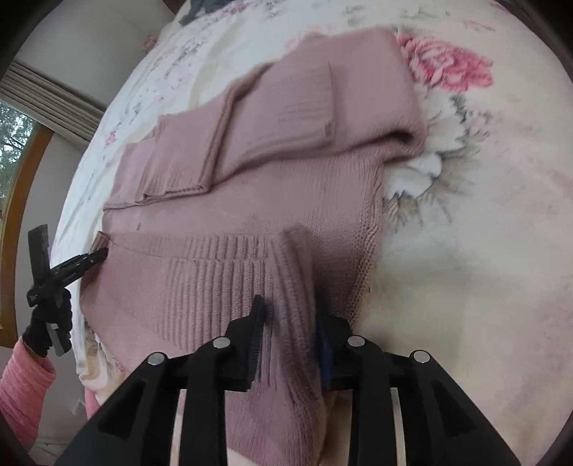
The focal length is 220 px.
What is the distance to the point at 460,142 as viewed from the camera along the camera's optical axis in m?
0.096

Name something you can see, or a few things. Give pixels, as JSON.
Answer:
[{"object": "curtain", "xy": [47, 96]}, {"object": "black glove", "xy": [47, 322]}]

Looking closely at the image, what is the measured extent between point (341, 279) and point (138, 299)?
21.2cm

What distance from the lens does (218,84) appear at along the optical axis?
262 mm

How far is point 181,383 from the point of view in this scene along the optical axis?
0.062 metres

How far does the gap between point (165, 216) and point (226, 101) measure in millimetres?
144

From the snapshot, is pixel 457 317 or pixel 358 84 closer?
pixel 457 317

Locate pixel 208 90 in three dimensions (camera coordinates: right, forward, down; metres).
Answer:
(-0.123, 0.269, -0.240)

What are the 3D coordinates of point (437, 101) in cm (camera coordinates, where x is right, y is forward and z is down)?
(11.1, 10.7, -10.5)

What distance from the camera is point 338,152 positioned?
0.426 ft

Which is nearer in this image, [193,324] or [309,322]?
[309,322]

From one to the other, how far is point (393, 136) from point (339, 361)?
0.126 meters

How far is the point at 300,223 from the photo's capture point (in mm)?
130

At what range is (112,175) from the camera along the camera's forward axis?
14.33 inches

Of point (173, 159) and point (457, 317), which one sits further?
point (173, 159)

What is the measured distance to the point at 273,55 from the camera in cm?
22.1

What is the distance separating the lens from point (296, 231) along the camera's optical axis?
0.122 meters

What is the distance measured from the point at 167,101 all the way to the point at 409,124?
1.518ft
